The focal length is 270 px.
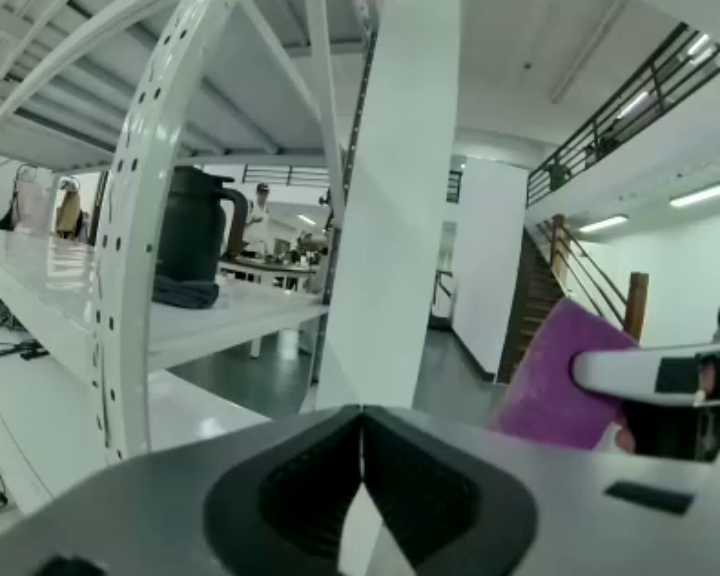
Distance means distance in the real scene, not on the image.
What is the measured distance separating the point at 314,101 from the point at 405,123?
206mm

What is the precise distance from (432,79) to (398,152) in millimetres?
211

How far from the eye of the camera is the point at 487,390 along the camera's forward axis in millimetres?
2245

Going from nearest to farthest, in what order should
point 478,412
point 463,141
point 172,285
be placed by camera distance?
point 172,285 → point 478,412 → point 463,141

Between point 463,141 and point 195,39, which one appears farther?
point 463,141

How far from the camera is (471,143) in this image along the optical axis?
17.207ft

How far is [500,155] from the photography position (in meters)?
5.14

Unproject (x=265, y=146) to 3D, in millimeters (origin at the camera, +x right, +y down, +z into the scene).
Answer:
(-274, -404, 710)

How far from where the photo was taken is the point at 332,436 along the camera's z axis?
0.285ft

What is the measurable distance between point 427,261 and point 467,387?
84.69 inches

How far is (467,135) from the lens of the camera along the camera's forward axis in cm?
524.5

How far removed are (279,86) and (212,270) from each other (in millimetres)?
364

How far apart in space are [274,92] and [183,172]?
0.756 feet

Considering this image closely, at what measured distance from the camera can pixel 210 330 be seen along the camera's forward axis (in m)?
0.29

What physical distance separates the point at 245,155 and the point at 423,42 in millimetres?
610

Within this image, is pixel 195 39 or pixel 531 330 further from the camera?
pixel 531 330

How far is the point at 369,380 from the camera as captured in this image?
1.932 ft

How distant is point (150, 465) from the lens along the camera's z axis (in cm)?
5.4

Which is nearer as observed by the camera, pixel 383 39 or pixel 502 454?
pixel 502 454

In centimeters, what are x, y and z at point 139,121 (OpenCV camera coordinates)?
(-17.8, -13.1, 16.4)

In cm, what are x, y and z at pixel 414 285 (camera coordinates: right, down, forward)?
(11.3, -0.5, 56.0)

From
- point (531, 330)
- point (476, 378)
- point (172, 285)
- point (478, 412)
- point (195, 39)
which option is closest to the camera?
point (195, 39)

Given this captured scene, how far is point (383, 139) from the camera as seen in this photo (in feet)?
1.83
